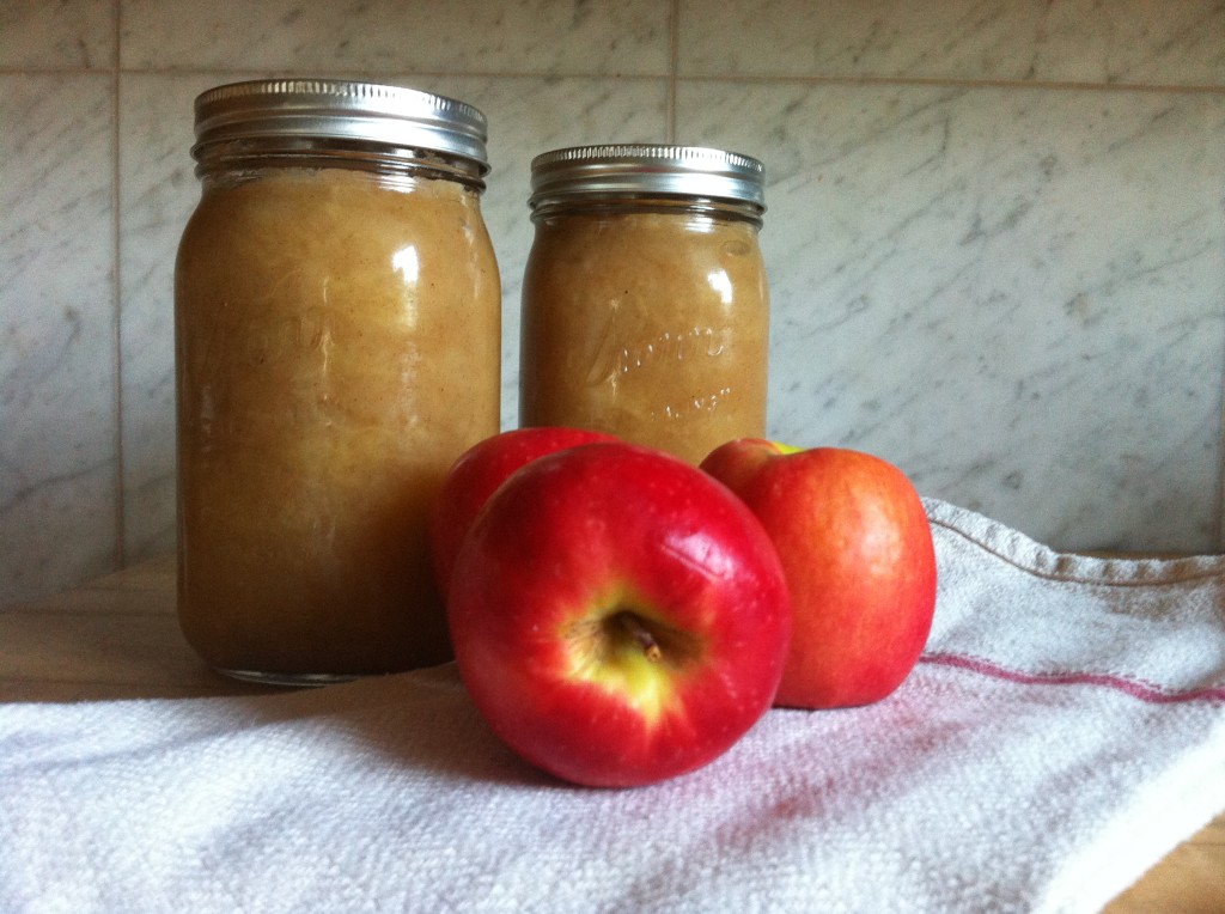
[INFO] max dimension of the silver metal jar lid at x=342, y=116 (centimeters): 8.5
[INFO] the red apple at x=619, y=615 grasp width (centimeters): 8.1
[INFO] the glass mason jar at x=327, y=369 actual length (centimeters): 17.7
